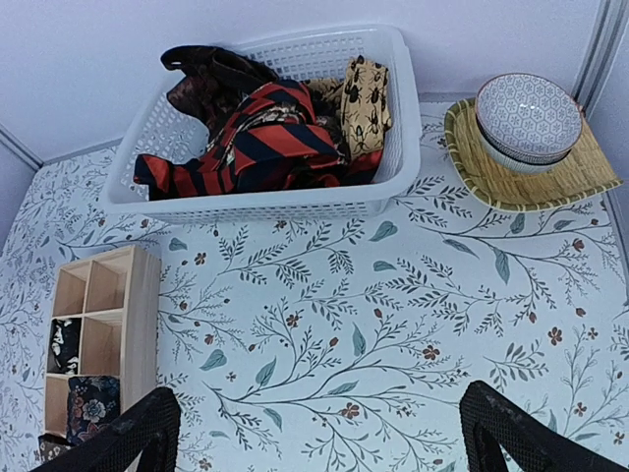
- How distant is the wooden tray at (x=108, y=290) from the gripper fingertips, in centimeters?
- 39.9 centimeters
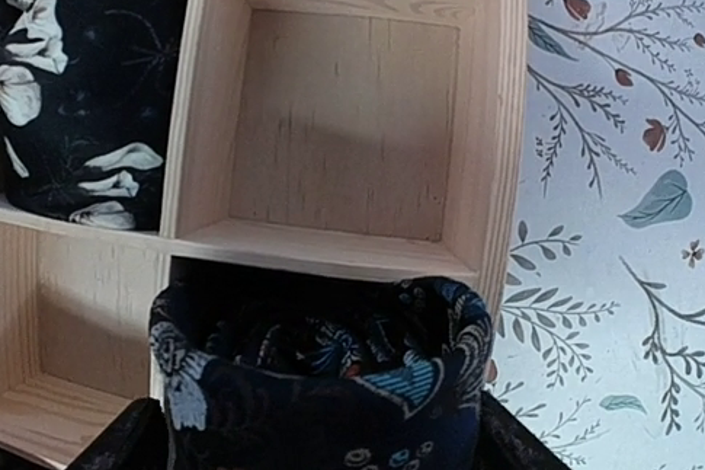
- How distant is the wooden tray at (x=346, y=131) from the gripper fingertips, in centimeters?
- 9.2 centimeters
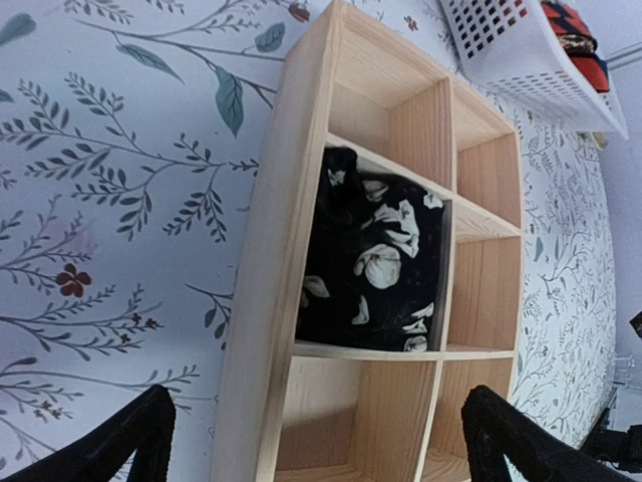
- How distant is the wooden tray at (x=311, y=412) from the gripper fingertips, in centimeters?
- 8.0 centimeters
